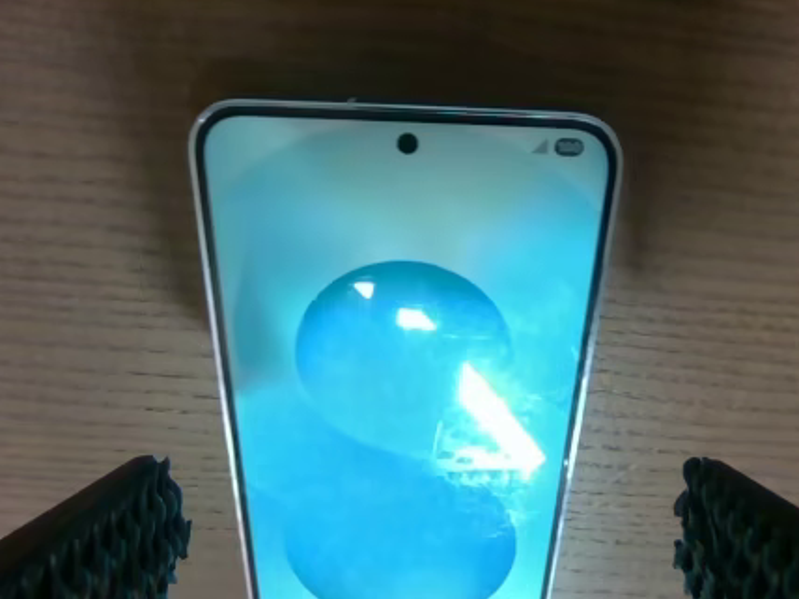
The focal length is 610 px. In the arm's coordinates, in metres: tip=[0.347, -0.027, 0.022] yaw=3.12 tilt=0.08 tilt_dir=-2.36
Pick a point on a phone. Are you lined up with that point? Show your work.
Phone: at (422, 501)
Spot straight below the gripper: (429, 406)
Error right in the picture ≈ -0.001 m
Error up in the picture ≈ -0.024 m
Picture right, in the arm's axes = (cos(yaw), sin(yaw)) = (cos(3.12), sin(3.12)) = (-1.000, 0.022)
Picture up, in the arm's axes = (-sin(yaw), cos(yaw)) = (-0.022, -1.000)
Move = error right · picture right + error up · picture up = -0.001 · (-1.000, 0.022) + (-0.024) · (-0.022, -1.000) = (0.002, 0.024) m
Goal = tip + move = (0.347, -0.027) + (0.002, 0.024) = (0.349, -0.003) m
Distance to move = √(0.002² + 0.024²) = 0.024 m
Lined up (within 0.02 m)? 0.024 ≥ 0.02, so no
